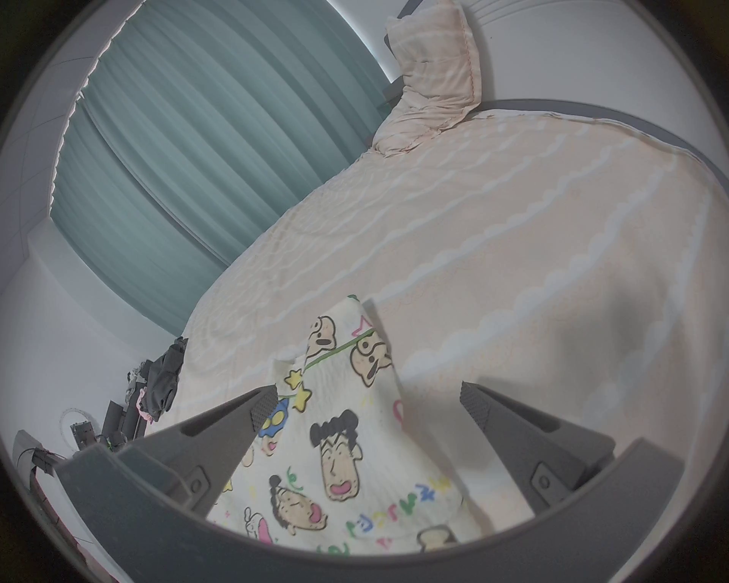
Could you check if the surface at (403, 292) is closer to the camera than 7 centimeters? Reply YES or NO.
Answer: NO
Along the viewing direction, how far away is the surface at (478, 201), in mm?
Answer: 194 millimeters
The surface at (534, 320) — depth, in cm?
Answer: 10.0 centimeters
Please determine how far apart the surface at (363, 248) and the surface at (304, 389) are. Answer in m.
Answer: 0.184 meters
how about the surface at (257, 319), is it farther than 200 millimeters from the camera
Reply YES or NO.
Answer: YES
